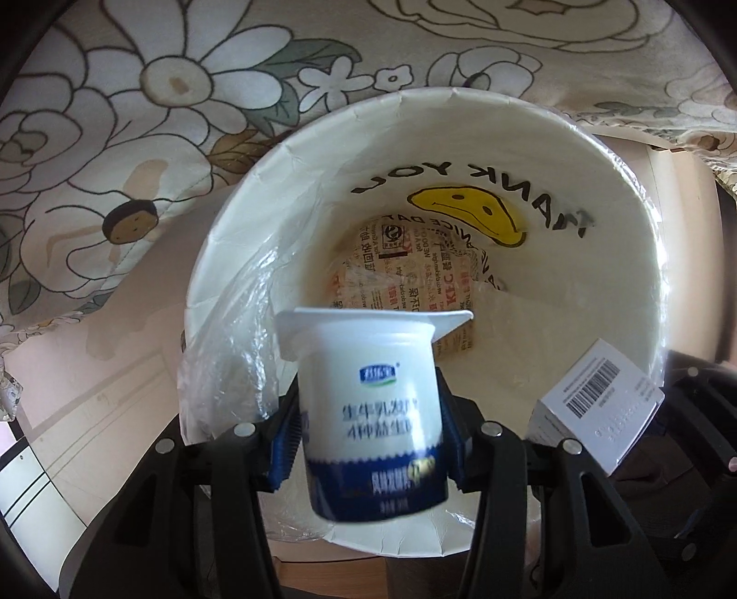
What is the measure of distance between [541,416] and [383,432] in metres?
0.06

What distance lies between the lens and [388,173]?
6.38 inches

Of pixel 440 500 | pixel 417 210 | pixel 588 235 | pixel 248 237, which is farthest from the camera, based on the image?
pixel 417 210

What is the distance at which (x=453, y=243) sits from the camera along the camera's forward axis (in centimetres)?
32.3

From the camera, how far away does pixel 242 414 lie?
0.08 m

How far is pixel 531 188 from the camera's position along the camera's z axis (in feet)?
0.48

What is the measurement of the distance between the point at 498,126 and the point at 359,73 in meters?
0.07

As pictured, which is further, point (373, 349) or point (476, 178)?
point (476, 178)

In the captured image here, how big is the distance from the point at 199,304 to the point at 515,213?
20.7cm

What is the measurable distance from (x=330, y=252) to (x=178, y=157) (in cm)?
23.3

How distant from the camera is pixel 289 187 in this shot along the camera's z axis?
9.7 cm

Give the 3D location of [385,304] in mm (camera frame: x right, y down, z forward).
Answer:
(18, -2, 375)

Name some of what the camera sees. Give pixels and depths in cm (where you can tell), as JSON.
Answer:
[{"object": "white paper bucket", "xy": [240, 221], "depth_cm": 8.8}, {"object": "printed food wrapper", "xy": [415, 277], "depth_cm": 37.0}, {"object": "white-and-navy yogurt cup", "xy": [369, 415], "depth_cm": 7.0}, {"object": "floral cloth", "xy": [138, 92]}]

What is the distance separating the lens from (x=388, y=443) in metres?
0.07

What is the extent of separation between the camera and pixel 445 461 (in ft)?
0.25

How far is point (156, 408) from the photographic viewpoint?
0.41 metres

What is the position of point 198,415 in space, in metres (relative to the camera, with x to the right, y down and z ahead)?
(-0.058, 0.037, 0.077)

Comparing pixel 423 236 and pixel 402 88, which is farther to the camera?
pixel 423 236
